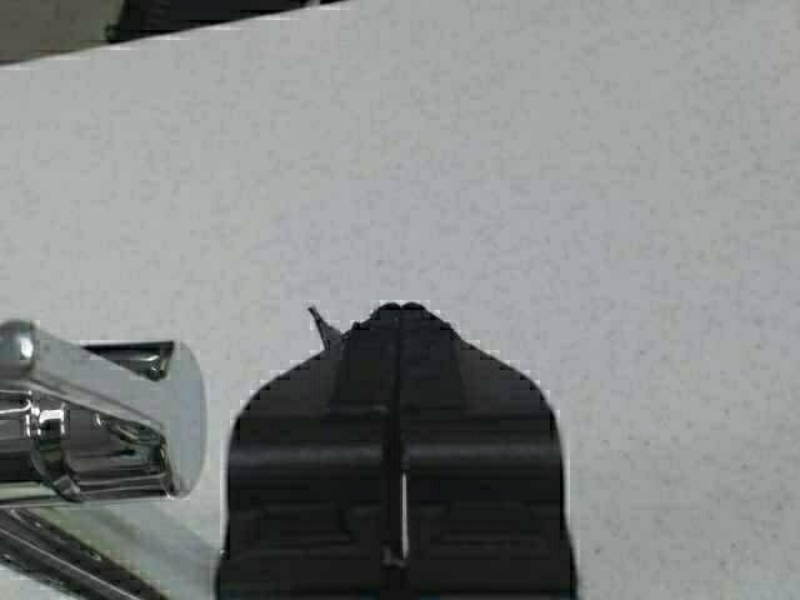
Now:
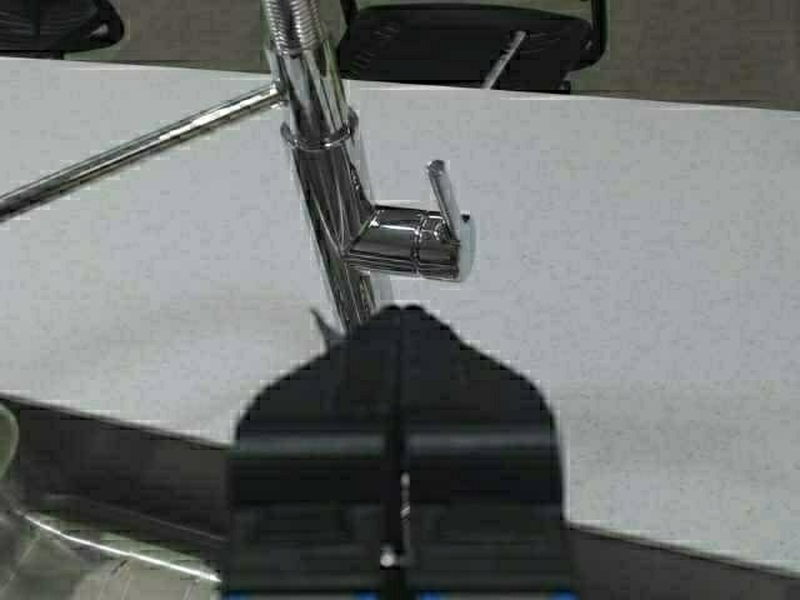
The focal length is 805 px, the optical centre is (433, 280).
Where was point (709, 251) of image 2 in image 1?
[651, 180]
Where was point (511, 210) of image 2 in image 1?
[347, 191]
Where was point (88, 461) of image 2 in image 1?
out of view
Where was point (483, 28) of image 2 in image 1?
out of view
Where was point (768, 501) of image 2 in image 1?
out of view
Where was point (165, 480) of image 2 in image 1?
out of view
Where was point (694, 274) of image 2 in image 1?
[639, 223]
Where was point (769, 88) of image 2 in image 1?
out of view
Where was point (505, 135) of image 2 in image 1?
[317, 77]
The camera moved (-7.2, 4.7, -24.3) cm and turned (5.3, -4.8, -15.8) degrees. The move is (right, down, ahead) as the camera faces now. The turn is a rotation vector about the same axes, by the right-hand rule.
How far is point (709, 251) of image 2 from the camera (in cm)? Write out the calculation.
Match in image 1: (651, 180)
Lens distortion: small
With the camera's turn undone = (651, 180) rotated by (-5.3, 4.8, 15.8) degrees = (733, 326)
Parallax in y = 326 - 251 = 75 px
Pixels from centre = 326 - 280 = 46 px
Depth = (focal length * move down - pixels from centre * move ahead) / parallax = (805 * 4.7 - 46 * (-24.3)) / 75 = (3783.5 - (-1117.8)) / 75 = 4901.3 / 75 = 65.4 cm
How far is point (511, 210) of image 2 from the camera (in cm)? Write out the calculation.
Match in image 1: (347, 191)
Lens distortion: small
With the camera's turn undone = (347, 191) rotated by (-5.3, 4.8, 15.8) degrees = (431, 255)
Parallax in x = 431 - 511 = -80 px
Pixels from centre = 431 - 433 = -2 px
Depth = (focal length * move right - pixels from centre * move ahead) / parallax = (805 * (-7.2) - (-2) * (-24.3)) / (-80) = (-5796 - 48.6) / (-80) = -5844.6 / (-80) = 73.1 cm
